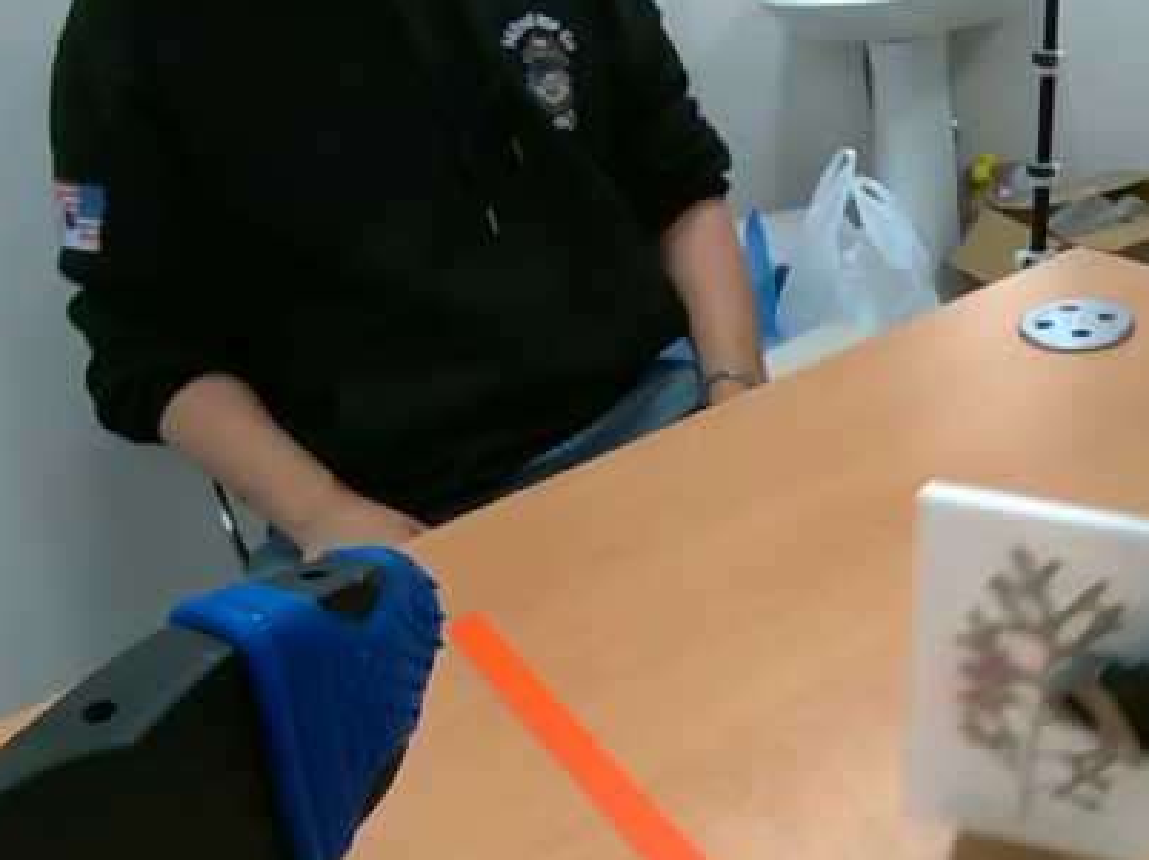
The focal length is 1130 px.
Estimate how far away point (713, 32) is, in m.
2.375
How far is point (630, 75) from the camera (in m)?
0.948
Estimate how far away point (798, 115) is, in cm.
250.2
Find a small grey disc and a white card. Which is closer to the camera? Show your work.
Small grey disc: pixel (1070, 327), depth: about 78.7 cm
White card: pixel (1033, 584), depth: about 34.0 cm
Compare the depths: 34.0 < 78.7
Closer: white card
